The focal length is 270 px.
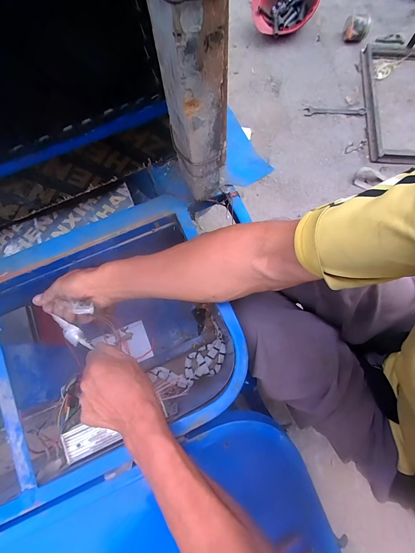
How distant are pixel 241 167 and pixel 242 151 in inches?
1.16

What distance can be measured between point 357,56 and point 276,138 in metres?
0.54

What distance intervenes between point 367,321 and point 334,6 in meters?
1.62

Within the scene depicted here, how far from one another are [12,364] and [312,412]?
1.559 feet

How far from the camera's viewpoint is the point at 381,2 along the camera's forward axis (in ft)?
4.16

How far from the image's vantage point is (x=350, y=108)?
1.14 m

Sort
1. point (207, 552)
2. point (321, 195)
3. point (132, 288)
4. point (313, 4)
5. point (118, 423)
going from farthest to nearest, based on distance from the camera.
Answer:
point (313, 4)
point (321, 195)
point (132, 288)
point (118, 423)
point (207, 552)

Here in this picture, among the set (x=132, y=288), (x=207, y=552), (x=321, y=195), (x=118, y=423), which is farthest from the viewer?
(x=321, y=195)

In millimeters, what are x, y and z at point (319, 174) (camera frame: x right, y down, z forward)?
(431, -391, 1045)

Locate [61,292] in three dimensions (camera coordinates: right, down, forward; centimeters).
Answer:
(-21.9, 2.5, 40.9)

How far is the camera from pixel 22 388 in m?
0.42

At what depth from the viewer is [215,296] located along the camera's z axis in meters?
0.37

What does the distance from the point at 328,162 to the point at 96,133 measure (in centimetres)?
100.0

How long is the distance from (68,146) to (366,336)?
52.4 centimetres

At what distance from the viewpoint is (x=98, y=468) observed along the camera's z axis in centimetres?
36.3

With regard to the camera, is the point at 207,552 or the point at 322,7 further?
the point at 322,7

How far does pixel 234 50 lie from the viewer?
1.17 metres

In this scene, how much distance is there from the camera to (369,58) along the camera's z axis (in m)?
1.19

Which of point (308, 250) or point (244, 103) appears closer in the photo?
point (308, 250)

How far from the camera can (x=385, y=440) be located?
1.375 ft

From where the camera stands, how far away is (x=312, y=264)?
0.29 m

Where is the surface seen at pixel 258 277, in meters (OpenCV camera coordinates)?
(0.066, 0.002, 0.348)

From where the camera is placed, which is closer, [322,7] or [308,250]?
[308,250]
